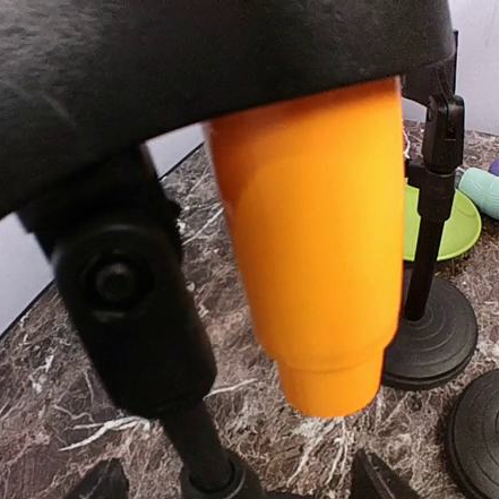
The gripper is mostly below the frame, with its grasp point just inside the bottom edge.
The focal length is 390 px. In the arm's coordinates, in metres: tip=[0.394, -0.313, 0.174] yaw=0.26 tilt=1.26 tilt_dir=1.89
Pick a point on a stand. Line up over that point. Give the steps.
Stand: pixel (205, 447)
Where the gripper would land: (245, 488)
Gap right in the picture ≈ -0.006 m
Gap up in the picture ≈ 0.005 m
Picture right, in the arm's axes = (cos(yaw), sin(yaw)) = (cos(0.26), sin(0.26)) = (0.966, 0.257)
Picture up, in the arm's axes = (-sin(yaw), cos(yaw)) = (-0.257, 0.966)
Move = gap right × picture right + gap up × picture up = -0.006 × (0.966, 0.257) + 0.005 × (-0.257, 0.966) = (-0.007, 0.003) m
Goal = tip + move = (0.394, -0.313) + (-0.007, 0.003) = (0.387, -0.310) m
Distance to move = √((-0.007)² + 0.003²) = 0.008 m
Lined up before the move (within 0.02 m)? 0.008 < 0.02, so yes
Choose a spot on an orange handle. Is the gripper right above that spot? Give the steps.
Orange handle: pixel (318, 249)
Where the gripper would land: (245, 488)
Gap right in the picture ≈ 0.025 m
Gap up in the picture ≈ 0.014 m
Picture right, in the arm's axes = (cos(yaw), sin(yaw)) = (cos(0.26), sin(0.26)) = (0.966, 0.257)
Picture up, in the arm's axes = (-sin(yaw), cos(yaw)) = (-0.257, 0.966)
Move = gap right × picture right + gap up × picture up = 0.025 × (0.966, 0.257) + 0.014 × (-0.257, 0.966) = (0.021, 0.020) m
Goal = tip + move = (0.394, -0.313) + (0.021, 0.020) = (0.415, -0.293) m
Distance to move = √(0.021² + 0.020²) = 0.029 m
Lined up (within 0.02 m)? 0.029 ≥ 0.02, so no
